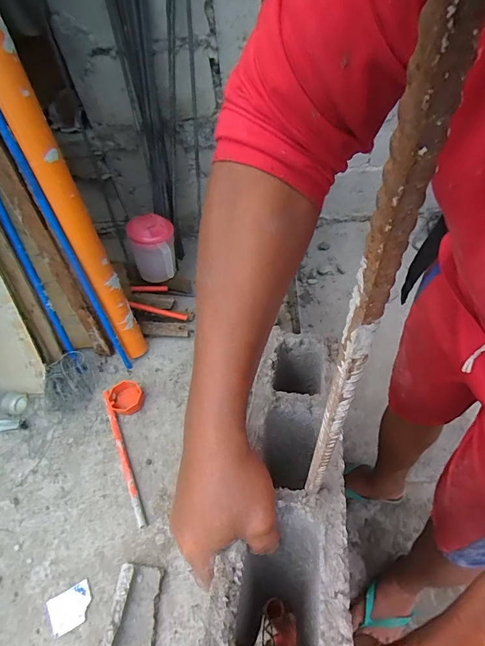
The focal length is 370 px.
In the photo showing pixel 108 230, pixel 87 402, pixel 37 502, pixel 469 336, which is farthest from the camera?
pixel 108 230

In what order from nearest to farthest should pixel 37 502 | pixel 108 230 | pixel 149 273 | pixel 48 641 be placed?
pixel 48 641 → pixel 37 502 → pixel 149 273 → pixel 108 230

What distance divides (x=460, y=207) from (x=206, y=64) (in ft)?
4.07

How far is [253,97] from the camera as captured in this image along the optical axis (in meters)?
0.23

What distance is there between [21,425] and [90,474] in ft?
1.07

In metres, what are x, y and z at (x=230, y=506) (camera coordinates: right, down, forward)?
(-0.008, 0.126, 0.245)

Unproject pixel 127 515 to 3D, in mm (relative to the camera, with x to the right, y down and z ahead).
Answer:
(-326, 549, 1025)

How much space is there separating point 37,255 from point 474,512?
1.27 m

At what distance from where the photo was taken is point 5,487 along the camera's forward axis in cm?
111.1

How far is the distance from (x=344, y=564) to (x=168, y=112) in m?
1.44

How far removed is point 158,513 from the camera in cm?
101.9

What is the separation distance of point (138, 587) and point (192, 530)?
0.85 meters

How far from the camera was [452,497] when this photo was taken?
53.3 centimetres

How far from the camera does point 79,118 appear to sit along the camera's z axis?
137.5cm

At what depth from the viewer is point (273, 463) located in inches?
16.80

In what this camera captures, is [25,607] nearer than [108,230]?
Yes

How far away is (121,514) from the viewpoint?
1.03 m

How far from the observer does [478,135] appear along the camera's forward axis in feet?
0.67

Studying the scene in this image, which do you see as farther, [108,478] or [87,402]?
[87,402]

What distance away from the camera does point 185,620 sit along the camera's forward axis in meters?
0.87

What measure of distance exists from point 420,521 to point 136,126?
1.54m

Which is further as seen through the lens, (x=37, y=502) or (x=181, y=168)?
(x=181, y=168)

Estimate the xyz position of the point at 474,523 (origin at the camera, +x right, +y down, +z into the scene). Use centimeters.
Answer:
(33.0, 28.7, 50.5)
